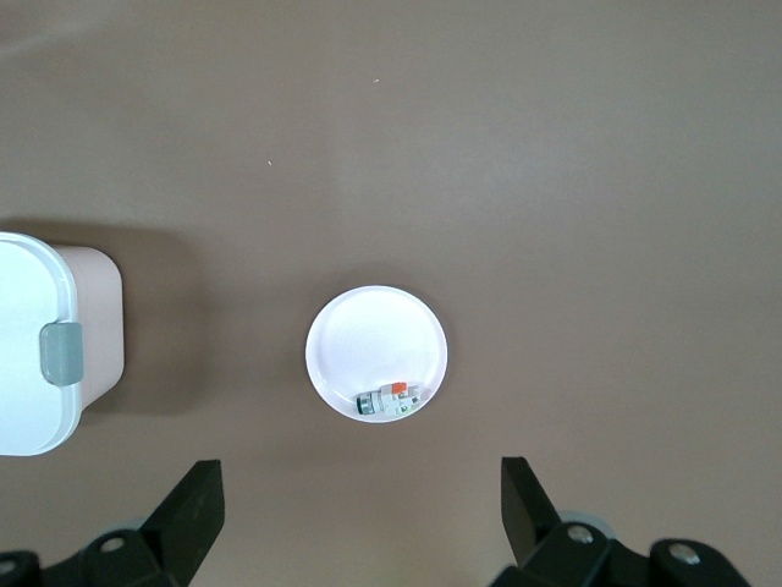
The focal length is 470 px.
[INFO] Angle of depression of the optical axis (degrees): 81 degrees
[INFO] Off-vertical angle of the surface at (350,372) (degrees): 88 degrees
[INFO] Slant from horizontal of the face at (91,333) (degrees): 72 degrees
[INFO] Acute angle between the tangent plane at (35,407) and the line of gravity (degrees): 89 degrees
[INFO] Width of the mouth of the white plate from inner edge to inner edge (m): 0.167 m
